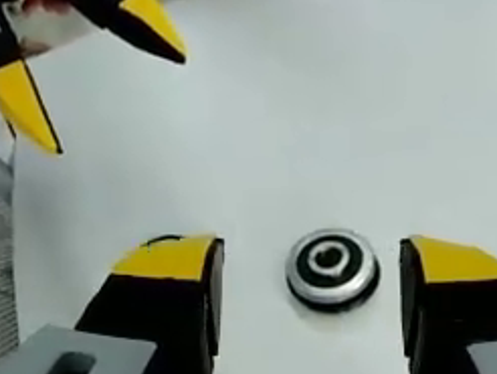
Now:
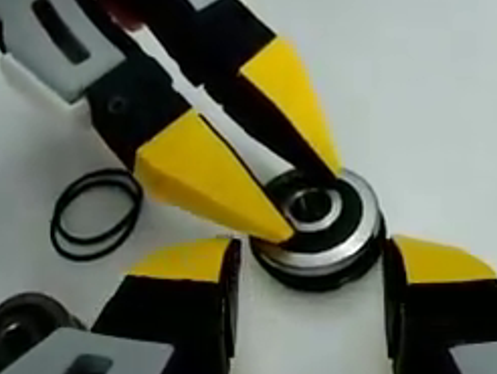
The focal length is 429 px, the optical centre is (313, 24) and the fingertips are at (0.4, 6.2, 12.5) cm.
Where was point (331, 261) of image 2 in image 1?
[344, 291]
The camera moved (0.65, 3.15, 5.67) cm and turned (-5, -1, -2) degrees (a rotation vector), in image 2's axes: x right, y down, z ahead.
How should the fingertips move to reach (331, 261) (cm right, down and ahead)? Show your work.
Same point in image 1: (344, 291)
Lens distortion: too large to triangulate
Depth: about 10.7 cm
Right of the camera: about 0.5 cm
Down from the camera: about 6.6 cm
Offset = (right, down, depth) - fingertips = (0.5, 6.6, 10.7) - (0.4, 6.2, 12.5) = (0.1, 0.4, -1.8) cm
Between the fingers? yes
